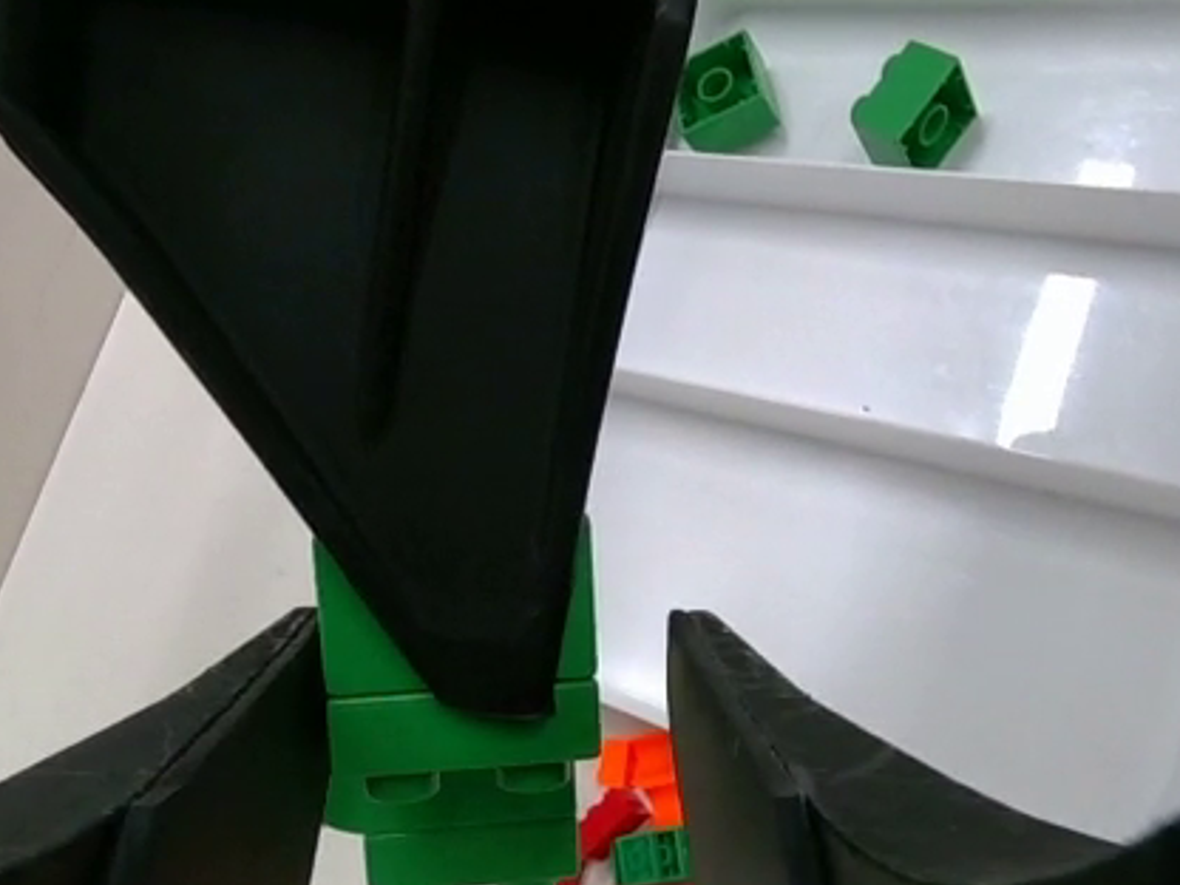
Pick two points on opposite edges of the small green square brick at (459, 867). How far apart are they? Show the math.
Actual size ≈ 2.7 cm
Endpoints: (367, 878), (578, 853)
Apparent size = √((578 - 367)² + (878 - 853)²) = 212 px
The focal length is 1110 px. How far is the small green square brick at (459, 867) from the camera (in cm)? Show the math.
Distance from the camera = focal length · actual size / apparent size = 1110 · 2.7 / 212 = 14.1 cm
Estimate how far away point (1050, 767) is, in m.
0.302
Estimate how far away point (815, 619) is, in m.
0.349
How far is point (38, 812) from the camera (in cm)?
8.1
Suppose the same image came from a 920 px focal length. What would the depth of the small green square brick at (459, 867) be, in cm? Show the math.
Distance from the camera = focal length · actual size / apparent size = 920 · 2.7 / 212 = 11.7 cm
